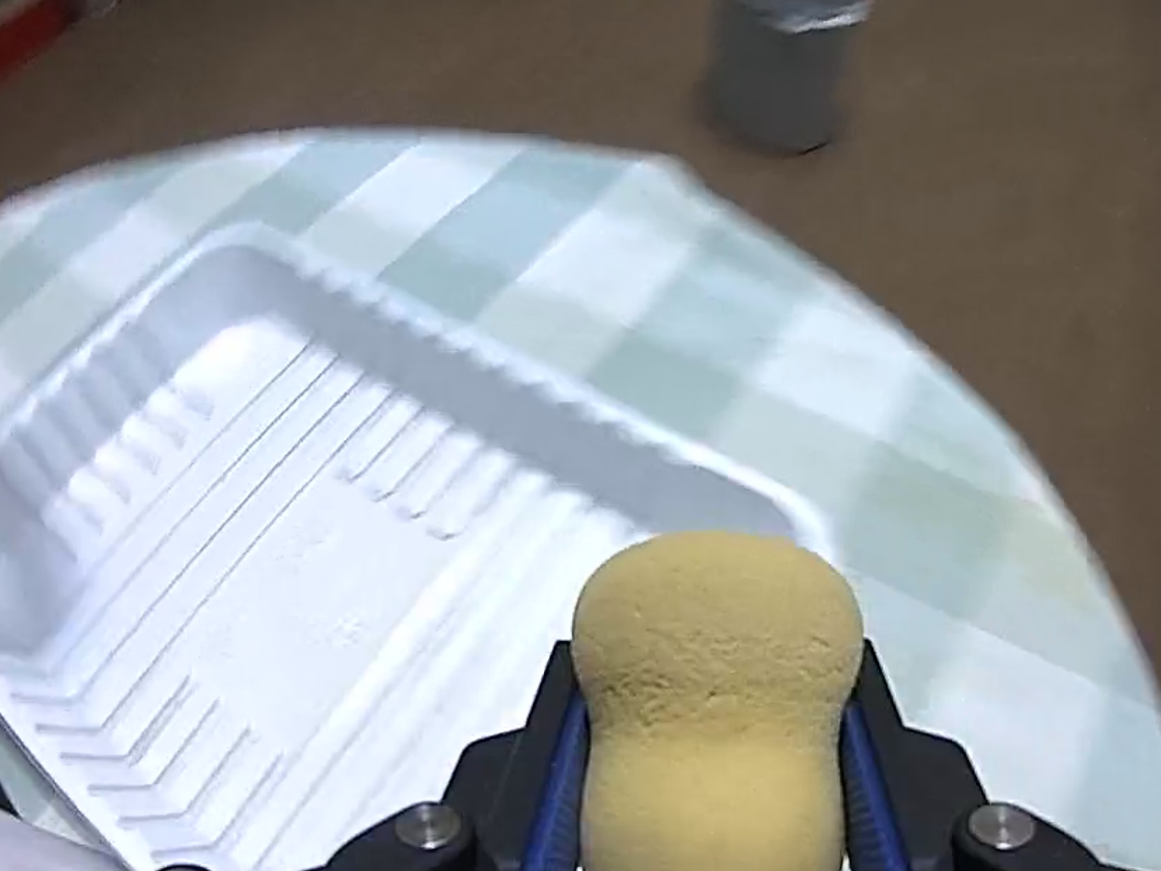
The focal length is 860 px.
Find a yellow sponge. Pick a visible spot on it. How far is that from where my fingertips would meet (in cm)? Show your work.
Where the fingertips would meet: pixel (714, 686), depth ≈ 12.9 cm
Yellow sponge: pixel (714, 739), depth ≈ 9.0 cm
Ahead = object depth − fingertip depth = 9.0 − 12.9 = -3.9 cm
Right of the fingertips ≈ 0.0 cm
Down from the fingertips ≈ -0.5 cm
Total distance = √(ahead² + right² + down²) = √((-3.9)² + 0.0² + (-0.5)²) = 3.9 cm
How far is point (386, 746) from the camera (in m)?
0.220
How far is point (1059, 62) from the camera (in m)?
1.472
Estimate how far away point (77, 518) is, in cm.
24.8
